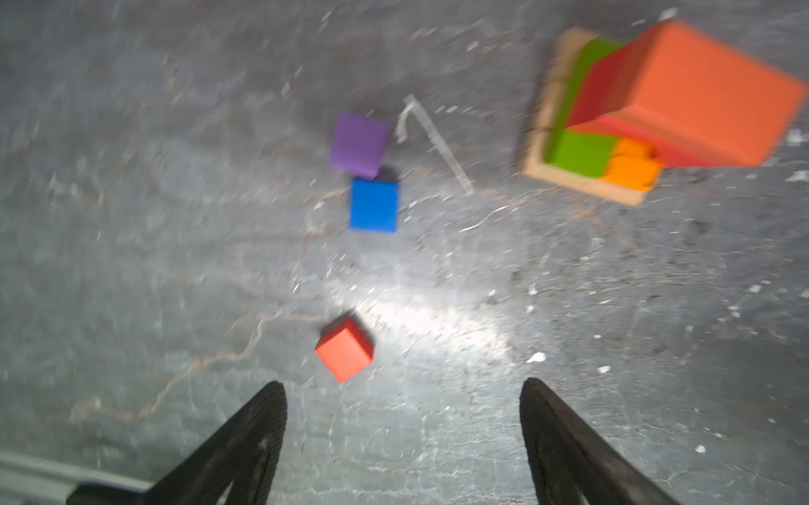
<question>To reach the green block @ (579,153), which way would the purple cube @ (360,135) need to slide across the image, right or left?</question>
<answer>right</answer>
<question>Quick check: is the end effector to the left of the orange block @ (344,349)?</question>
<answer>no</answer>
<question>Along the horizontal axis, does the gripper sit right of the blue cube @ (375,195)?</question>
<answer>yes</answer>
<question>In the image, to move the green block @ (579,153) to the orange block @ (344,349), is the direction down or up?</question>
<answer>down</answer>
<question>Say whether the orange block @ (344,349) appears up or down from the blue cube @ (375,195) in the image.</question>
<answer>down</answer>
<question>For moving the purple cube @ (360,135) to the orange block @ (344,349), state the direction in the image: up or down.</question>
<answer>down</answer>
